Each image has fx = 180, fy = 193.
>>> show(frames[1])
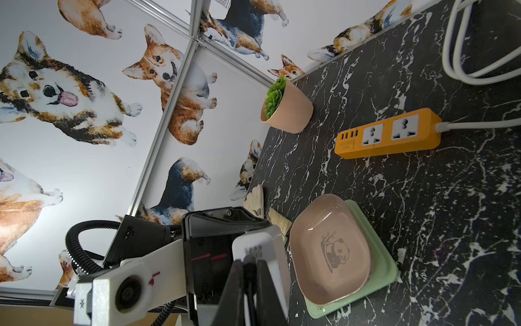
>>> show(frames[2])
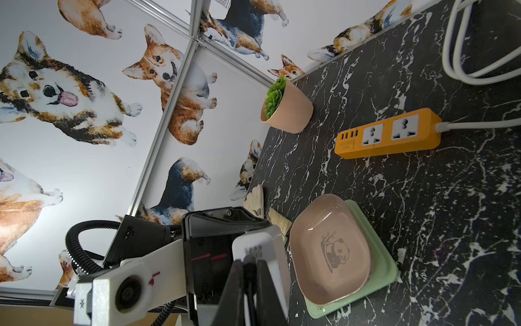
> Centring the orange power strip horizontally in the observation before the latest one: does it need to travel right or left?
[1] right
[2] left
[2] left
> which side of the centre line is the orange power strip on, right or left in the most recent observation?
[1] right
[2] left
[1] right
